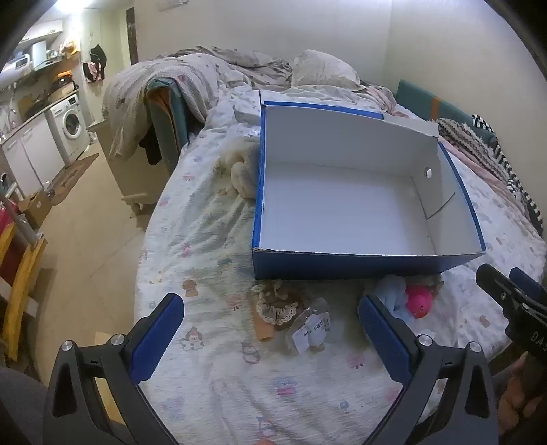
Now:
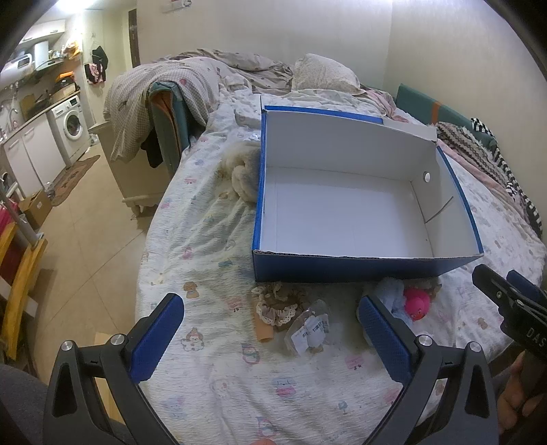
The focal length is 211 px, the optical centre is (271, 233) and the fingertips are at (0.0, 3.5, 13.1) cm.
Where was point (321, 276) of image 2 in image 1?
[322, 274]
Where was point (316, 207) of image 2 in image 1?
[317, 203]
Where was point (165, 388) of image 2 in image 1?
[164, 389]
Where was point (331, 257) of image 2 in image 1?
[332, 255]
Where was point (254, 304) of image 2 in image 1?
[253, 302]
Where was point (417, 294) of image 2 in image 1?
[419, 291]
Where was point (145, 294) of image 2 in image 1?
[143, 293]
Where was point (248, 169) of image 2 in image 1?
[247, 165]
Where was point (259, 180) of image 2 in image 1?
[259, 176]
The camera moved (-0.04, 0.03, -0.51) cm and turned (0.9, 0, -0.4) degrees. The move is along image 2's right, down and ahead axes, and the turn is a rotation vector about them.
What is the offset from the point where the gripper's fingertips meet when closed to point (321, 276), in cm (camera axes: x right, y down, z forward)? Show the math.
Match in image 1: (322, 274)
Lens distortion: small
Without the rotation = (322, 274) rotated by (-0.9, 0, 0.4) degrees = (322, 278)
Disparity in y = 278 − 276 = 2 px, too small to triangulate
Estimated depth ≈ 25.1 cm
Right of the camera ≈ 6.2 cm
Down from the camera ≈ 5.4 cm
Offset = (right, down, depth) − fingertips = (6.2, 5.4, 25.1) − (0.0, 3.5, 13.1) = (6.2, 1.9, 12.0) cm
Would the fingertips close on that exact spot? no
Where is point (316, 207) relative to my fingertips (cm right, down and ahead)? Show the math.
Match in image 1: (317, 203)
Lens distortion: small
Without the rotation = (317, 203) rotated by (-0.9, 0, 0.4) degrees = (317, 207)
Disparity in x = 317 − 316 = 1 px, too small to triangulate
Estimated depth ≈ 34.9 cm
Right of the camera ≈ 7.7 cm
Down from the camera ≈ -4.4 cm
Offset = (right, down, depth) − fingertips = (7.7, -4.4, 34.9) − (0.0, 3.5, 13.1) = (7.7, -7.9, 21.8) cm
Would the fingertips close on that exact spot? no
